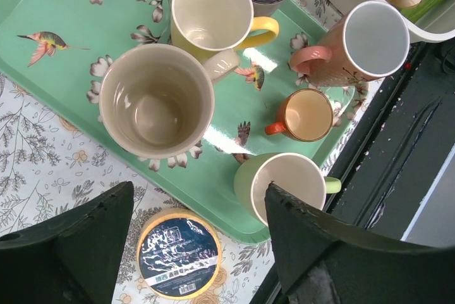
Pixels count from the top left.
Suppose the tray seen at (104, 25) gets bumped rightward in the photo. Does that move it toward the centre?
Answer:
Yes.
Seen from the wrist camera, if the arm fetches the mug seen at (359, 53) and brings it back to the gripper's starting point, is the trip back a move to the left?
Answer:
Yes.
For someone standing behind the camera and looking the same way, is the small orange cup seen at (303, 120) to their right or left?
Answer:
Right.
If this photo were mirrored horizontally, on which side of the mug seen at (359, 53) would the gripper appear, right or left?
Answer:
Right.
